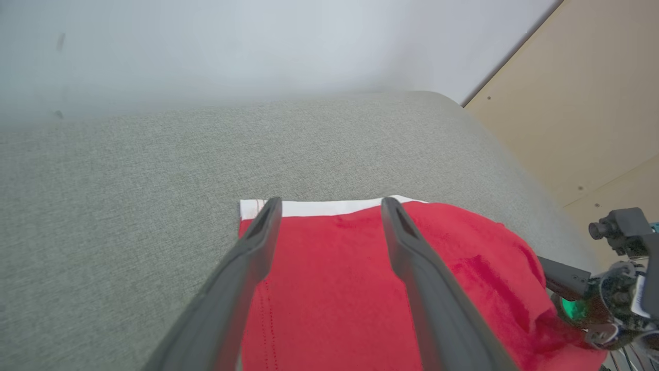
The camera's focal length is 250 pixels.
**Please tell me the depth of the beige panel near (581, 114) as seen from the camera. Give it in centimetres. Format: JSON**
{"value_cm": 66.1}

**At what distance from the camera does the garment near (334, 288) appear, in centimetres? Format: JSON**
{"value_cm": 18.7}

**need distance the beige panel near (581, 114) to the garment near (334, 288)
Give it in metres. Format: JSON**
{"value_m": 0.891}

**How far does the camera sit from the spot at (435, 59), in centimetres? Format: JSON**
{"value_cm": 54.9}

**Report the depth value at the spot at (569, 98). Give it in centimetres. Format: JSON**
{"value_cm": 66.1}

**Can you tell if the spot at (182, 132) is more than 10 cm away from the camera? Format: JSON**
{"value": true}

